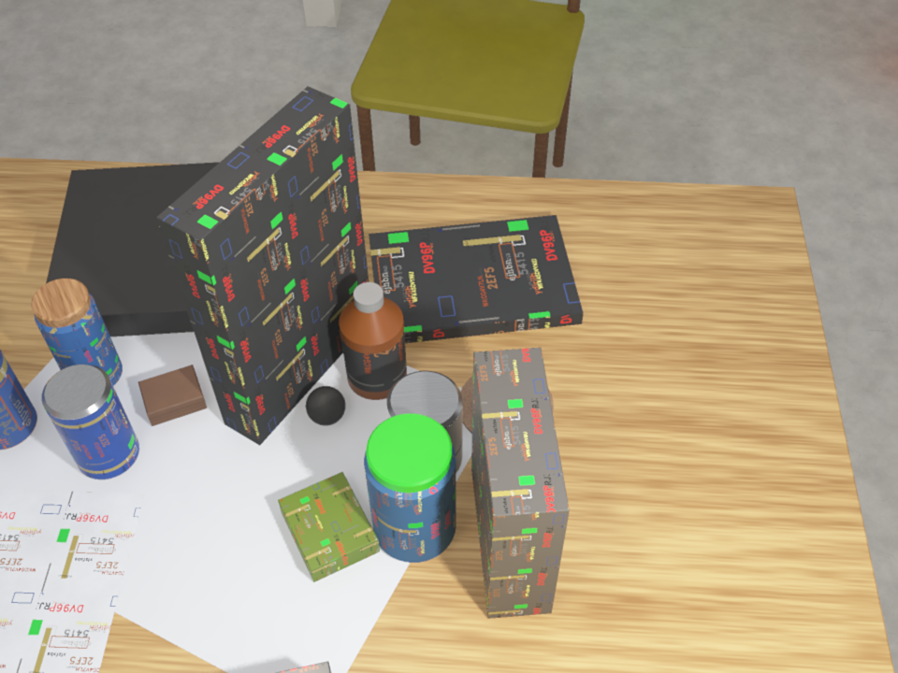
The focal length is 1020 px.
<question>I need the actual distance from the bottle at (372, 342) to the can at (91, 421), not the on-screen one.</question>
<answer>Around 28.4 cm.</answer>
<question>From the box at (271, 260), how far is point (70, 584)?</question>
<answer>Around 37.6 cm.</answer>
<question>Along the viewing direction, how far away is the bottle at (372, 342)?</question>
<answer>Around 105.1 cm.</answer>
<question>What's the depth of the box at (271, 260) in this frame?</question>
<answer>Around 95.1 cm.</answer>
